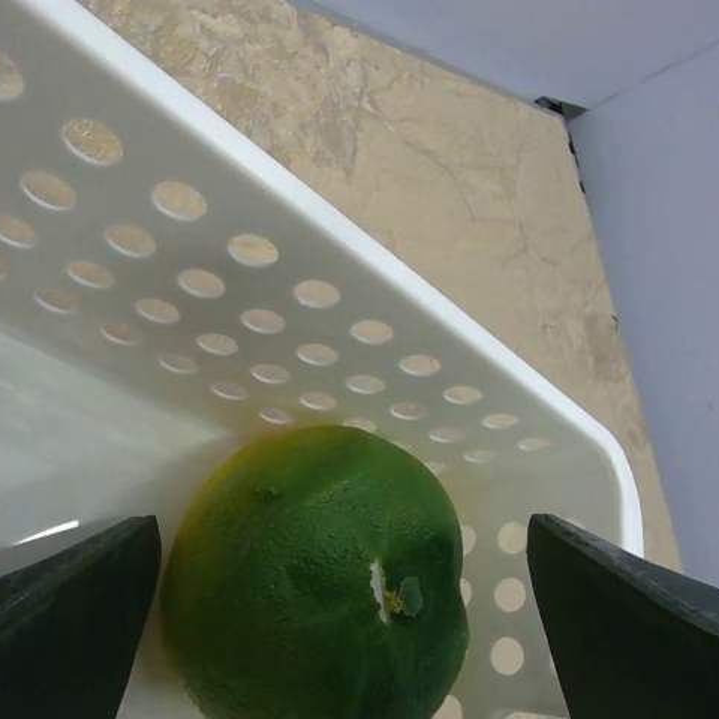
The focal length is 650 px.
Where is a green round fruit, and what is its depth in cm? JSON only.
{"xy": [313, 613], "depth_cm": 12.2}
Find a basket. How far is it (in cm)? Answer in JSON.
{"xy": [177, 307], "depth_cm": 12.7}
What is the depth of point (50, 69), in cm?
8.3
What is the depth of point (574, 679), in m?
0.113
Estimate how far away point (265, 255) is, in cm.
11.1
